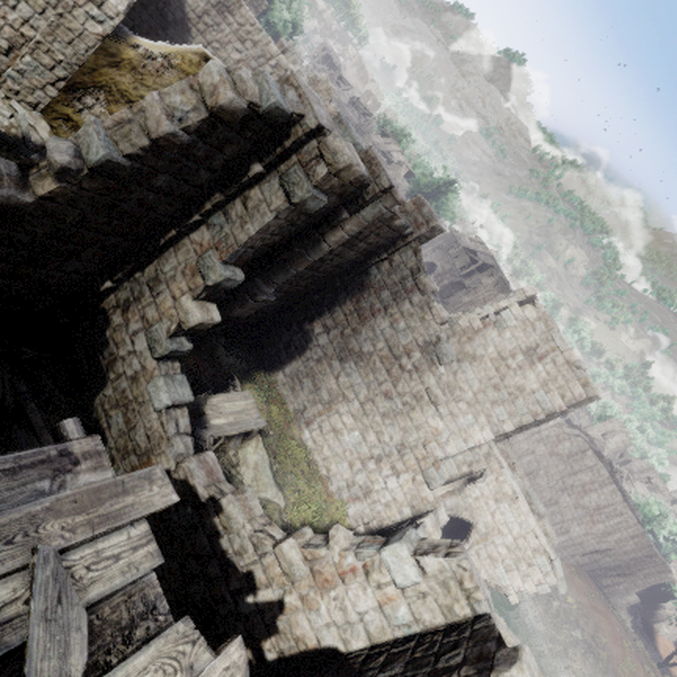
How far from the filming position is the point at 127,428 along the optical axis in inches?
425

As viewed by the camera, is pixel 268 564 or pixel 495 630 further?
pixel 268 564

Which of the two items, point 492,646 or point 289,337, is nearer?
point 492,646

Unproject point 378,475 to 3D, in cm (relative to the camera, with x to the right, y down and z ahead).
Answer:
(136, 488, 1840)

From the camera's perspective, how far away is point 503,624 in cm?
3190

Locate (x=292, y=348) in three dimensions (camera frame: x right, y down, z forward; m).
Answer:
(-1.88, 0.37, 19.68)

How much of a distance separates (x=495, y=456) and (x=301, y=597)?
14.8 metres

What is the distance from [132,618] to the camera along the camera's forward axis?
11.6 feet

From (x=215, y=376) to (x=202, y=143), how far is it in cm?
972

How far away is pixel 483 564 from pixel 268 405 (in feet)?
37.7

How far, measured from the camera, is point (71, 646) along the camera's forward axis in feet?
9.85

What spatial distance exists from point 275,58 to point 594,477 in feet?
135

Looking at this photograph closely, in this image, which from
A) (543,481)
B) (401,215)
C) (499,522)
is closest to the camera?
(401,215)

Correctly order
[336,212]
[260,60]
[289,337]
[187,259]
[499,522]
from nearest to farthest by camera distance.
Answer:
1. [187,259]
2. [336,212]
3. [289,337]
4. [499,522]
5. [260,60]

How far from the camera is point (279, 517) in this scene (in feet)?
50.9

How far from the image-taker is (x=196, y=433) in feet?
44.5

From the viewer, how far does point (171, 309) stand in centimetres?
1043

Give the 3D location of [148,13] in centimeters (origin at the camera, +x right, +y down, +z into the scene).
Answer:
(-873, -1491, 2168)

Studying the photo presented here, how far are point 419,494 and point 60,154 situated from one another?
15.1 meters

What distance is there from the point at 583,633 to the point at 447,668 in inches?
1726

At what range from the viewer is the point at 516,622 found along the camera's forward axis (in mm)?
36910

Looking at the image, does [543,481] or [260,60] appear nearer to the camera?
[260,60]

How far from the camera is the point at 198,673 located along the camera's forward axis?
3718 millimetres
